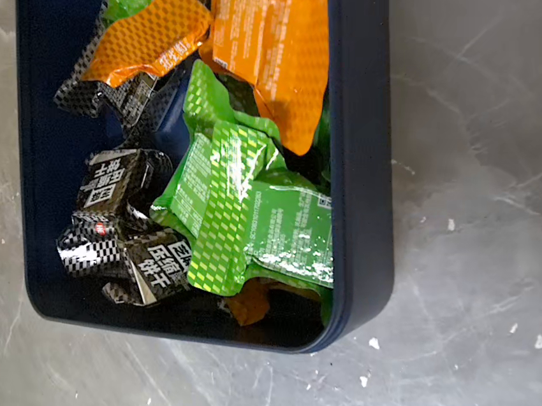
Question: How wide is the orange packet near (157, 37) where the fingers would close on it (cm)?
Answer: 3.1 cm

